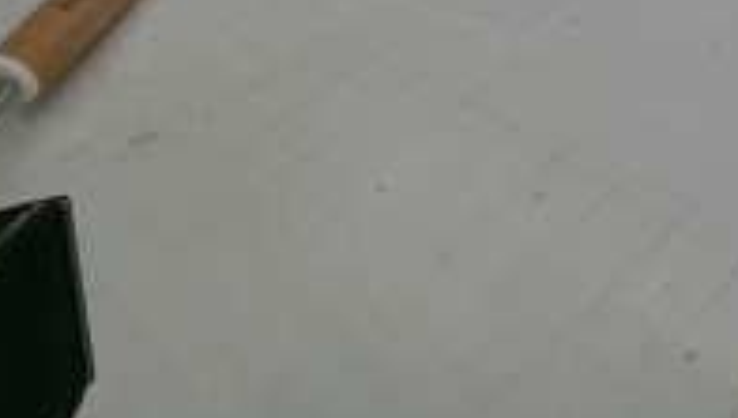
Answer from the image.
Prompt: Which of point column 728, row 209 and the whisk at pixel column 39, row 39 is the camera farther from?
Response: whisk at pixel column 39, row 39

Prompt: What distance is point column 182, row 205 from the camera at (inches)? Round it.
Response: 9

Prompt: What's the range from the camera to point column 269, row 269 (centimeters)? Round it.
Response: 20

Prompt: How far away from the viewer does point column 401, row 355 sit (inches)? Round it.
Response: 7

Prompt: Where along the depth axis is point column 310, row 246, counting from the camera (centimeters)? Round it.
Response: 21

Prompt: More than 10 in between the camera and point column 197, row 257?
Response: No.

